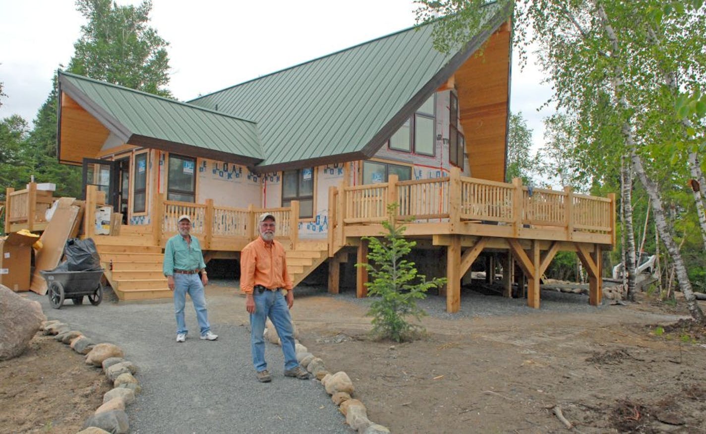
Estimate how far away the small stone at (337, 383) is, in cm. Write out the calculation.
Opposite edges: (322, 382), (352, 382)
True span ≈ 29.4 cm
Span in the image = 352 − 322 = 30 px
Focal length ≈ 530 px
Distance from the camera = focal length × true span ÷ span in the image = 530 × 29.4 ÷ 30 = 519.4 cm
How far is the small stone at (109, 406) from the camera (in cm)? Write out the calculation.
Opposite edges: (94, 411), (125, 406)
True span ≈ 25.4 cm
Span in the image = √((125 − 94)² + (411 − 406)²) = 31 px
Distance from the camera = focal length × true span ÷ span in the image = 530 × 25.4 ÷ 31 = 434.3 cm
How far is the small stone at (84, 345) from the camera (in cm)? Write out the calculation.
Opposite edges: (88, 337), (77, 353)
True span ≈ 22.0 cm
Span in the image = √((88 − 77)² + (353 − 337)²) = 19 px
Distance from the camera = focal length × true span ÷ span in the image = 530 × 22.0 ÷ 19 = 613.7 cm
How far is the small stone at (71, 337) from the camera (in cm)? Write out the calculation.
Opposite edges: (63, 343), (78, 331)
True span ≈ 24.5 cm
Span in the image = √((78 − 63)² + (343 − 331)²) = 19 px
Distance from the camera = focal length × true span ÷ span in the image = 530 × 24.5 ÷ 19 = 683.4 cm
